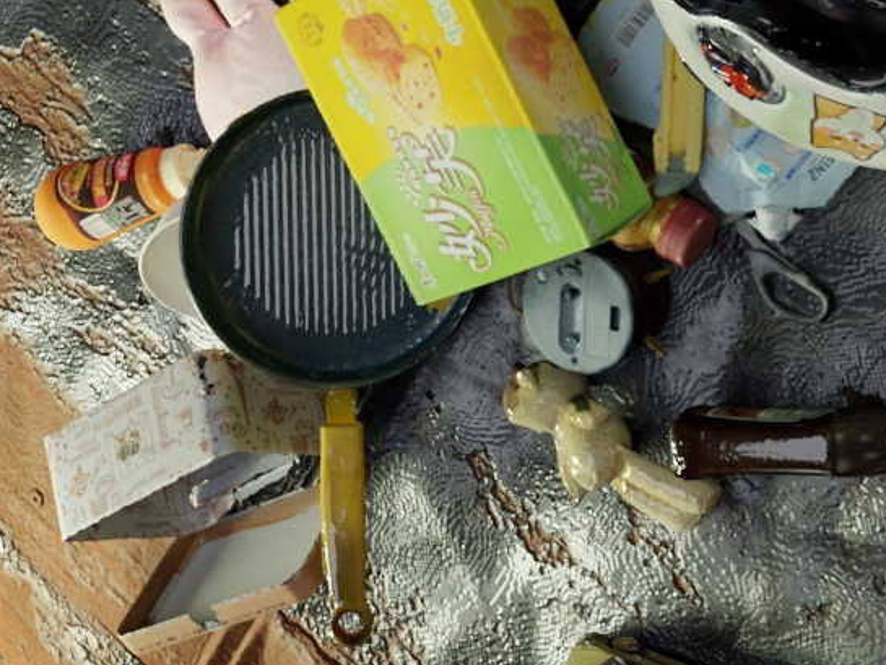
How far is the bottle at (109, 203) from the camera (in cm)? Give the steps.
Edge pixels: (33, 199), (199, 164)
True size ≈ 12.6 cm
Size in the image = √((199 − 33)² + (199 − 164)²) = 170 px
Focal length ≈ 1490 px
Distance = focal length × true size / size in the image = 1490 × 12.6 / 170 = 110.4 cm
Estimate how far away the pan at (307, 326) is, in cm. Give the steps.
Edge pixels: (188, 192), (371, 628)
True size ≈ 30.9 cm
Size in the image = √((371 − 188)² + (628 − 192)²) = 473 px
Distance = focal length × true size / size in the image = 1490 × 30.9 / 473 = 97.3 cm
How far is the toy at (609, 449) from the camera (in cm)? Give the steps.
Edge pixels: (509, 379), (696, 525)
True size ≈ 15.3 cm
Size in the image = √((696 − 509)² + (525 − 379)²) = 237 px
Distance = focal length × true size / size in the image = 1490 × 15.3 / 237 = 96.2 cm
